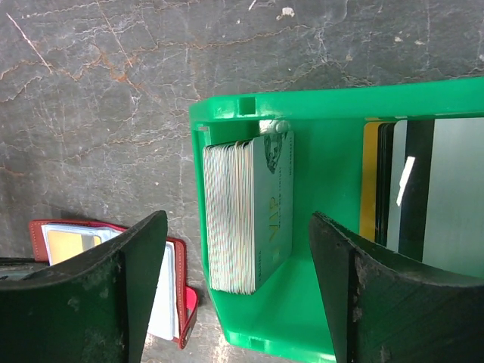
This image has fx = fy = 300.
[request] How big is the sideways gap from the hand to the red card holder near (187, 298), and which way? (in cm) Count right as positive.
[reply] -4.4
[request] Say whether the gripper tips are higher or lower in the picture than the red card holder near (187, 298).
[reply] higher
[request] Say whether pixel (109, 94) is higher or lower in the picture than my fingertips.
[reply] higher
